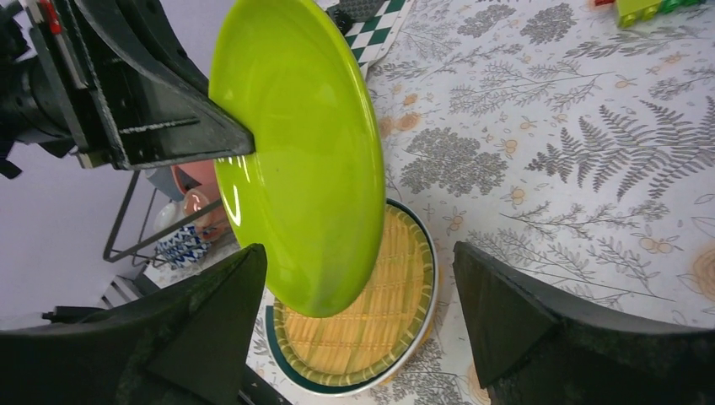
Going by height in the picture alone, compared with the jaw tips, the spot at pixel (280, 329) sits lower.
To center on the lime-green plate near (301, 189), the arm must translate left.
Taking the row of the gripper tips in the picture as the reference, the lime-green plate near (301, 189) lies above it.
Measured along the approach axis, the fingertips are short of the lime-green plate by 4.5 cm.
